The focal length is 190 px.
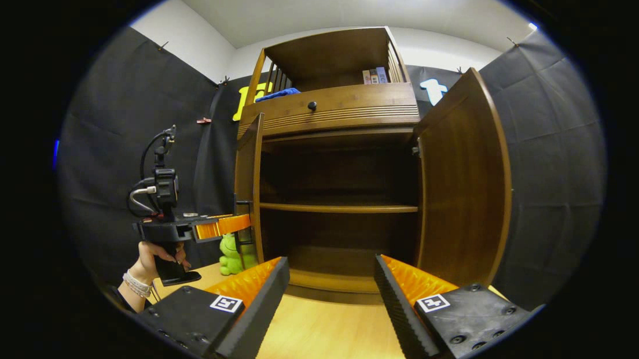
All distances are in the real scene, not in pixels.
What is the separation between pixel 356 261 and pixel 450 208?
0.576 m

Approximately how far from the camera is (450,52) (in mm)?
936

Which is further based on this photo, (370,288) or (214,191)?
(214,191)

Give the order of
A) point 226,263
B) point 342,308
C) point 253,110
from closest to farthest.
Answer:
point 342,308 → point 253,110 → point 226,263

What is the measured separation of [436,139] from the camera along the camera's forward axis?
29.3 centimetres

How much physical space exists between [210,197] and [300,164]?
71.8 cm

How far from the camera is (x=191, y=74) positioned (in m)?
0.861

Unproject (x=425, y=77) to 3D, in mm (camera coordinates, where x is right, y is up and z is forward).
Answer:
(717, 801, 936)

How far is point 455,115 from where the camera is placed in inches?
8.23

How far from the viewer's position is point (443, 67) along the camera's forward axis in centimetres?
91.4

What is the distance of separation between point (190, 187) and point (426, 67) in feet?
6.264

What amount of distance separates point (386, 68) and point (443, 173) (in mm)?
836

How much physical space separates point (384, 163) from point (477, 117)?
63.0cm

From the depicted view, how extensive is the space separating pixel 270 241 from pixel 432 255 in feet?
2.150

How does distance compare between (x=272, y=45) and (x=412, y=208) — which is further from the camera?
(x=272, y=45)

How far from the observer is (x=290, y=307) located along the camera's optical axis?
1.521 ft

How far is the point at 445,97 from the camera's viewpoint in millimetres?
224

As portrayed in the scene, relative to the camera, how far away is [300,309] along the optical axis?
45.3 cm

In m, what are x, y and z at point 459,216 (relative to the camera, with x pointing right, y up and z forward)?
(0.213, -0.067, 0.221)

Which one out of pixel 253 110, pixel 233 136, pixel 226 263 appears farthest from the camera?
pixel 233 136

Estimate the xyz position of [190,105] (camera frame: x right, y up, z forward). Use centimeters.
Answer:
(-90.4, 56.3, 94.8)

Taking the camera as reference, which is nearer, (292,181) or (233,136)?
(292,181)

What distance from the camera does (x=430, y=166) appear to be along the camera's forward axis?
334 mm
